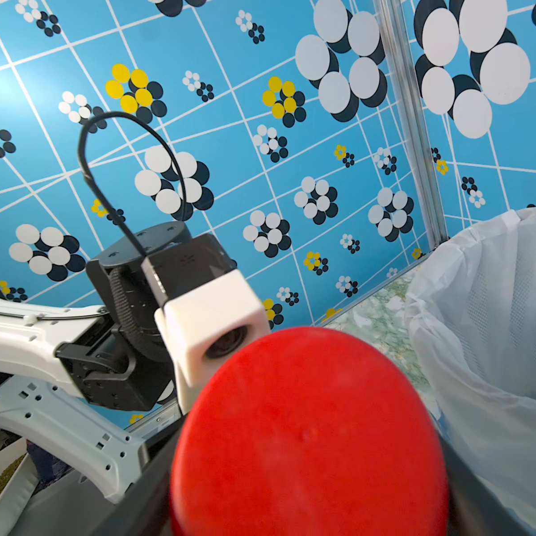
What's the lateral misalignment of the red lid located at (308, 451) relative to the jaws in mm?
Right 2 mm
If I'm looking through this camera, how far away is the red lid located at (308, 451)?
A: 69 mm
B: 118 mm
A
